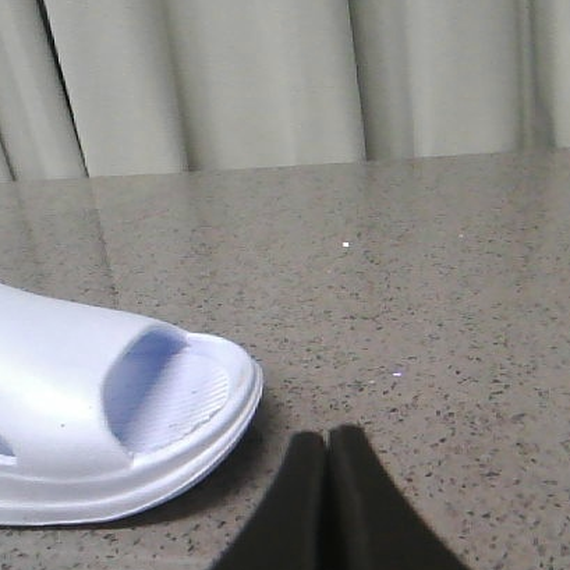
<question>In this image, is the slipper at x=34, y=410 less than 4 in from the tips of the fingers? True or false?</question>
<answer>false</answer>
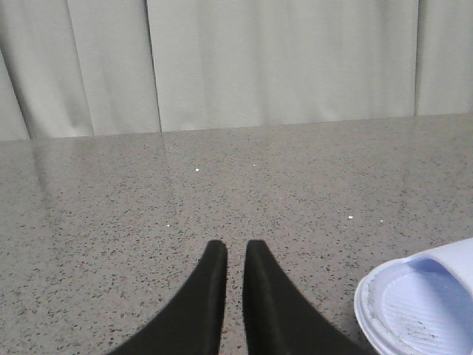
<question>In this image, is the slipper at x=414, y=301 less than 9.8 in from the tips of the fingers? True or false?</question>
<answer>true</answer>
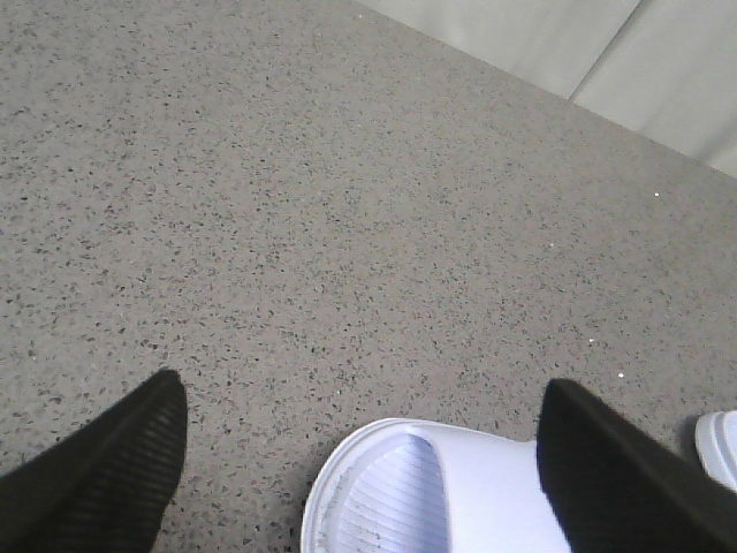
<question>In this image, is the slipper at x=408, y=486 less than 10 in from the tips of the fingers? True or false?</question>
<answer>true</answer>
